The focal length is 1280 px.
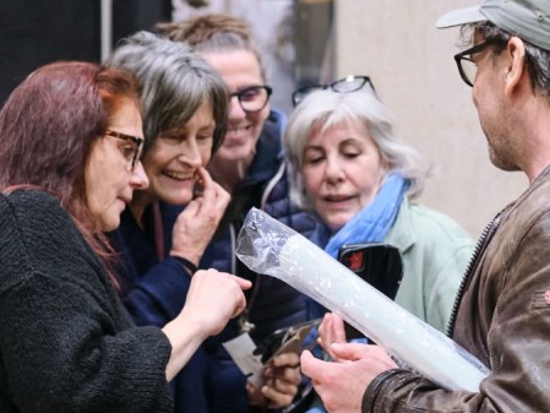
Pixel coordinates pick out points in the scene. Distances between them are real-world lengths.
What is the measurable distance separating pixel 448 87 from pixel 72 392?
213cm

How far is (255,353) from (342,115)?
64 centimetres

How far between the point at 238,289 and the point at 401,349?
727 millimetres

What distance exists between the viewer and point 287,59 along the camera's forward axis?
5.14 metres

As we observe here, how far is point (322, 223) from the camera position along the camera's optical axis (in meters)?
3.34

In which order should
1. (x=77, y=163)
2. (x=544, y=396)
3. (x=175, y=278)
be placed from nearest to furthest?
(x=544, y=396)
(x=77, y=163)
(x=175, y=278)

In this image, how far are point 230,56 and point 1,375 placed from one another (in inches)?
59.4

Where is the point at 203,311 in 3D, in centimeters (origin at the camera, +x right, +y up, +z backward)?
(-14, -20, -249)

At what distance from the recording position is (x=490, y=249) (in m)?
1.89

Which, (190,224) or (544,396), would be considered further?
(190,224)

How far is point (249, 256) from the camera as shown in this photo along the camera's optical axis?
2.12 metres

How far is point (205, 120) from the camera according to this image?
303cm

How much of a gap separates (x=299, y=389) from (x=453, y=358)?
1411mm

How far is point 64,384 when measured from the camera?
6.82ft

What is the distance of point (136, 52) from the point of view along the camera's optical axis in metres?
3.08

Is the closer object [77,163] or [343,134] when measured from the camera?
[77,163]

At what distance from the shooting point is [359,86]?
3343 mm

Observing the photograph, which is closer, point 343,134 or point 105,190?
point 105,190

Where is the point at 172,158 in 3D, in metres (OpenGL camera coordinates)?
(-0.24, 0.11, -3.01)

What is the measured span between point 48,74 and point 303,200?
40.8 inches

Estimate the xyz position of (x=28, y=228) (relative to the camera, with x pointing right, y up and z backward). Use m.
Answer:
(-0.41, -0.04, -2.17)

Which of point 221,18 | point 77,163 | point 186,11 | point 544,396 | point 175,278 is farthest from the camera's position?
point 186,11

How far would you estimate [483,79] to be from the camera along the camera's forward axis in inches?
78.0
